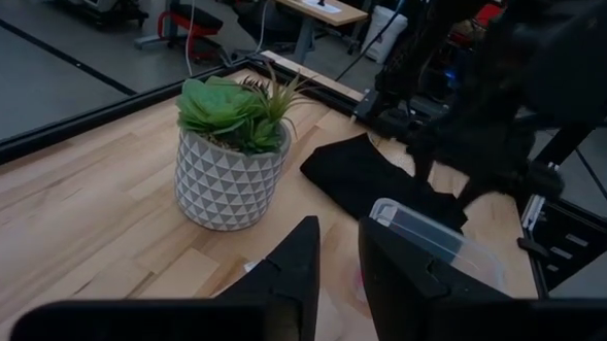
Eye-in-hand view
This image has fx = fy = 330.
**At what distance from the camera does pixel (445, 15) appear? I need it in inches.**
about 21.0 inches

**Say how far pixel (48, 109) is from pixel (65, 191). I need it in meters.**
about 1.852 meters

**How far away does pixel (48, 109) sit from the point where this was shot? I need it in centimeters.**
about 185.3 centimeters

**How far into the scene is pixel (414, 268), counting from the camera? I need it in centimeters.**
about 7.0 centimeters

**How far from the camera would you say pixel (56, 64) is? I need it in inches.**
about 87.7 inches

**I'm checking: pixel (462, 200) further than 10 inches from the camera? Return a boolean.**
true

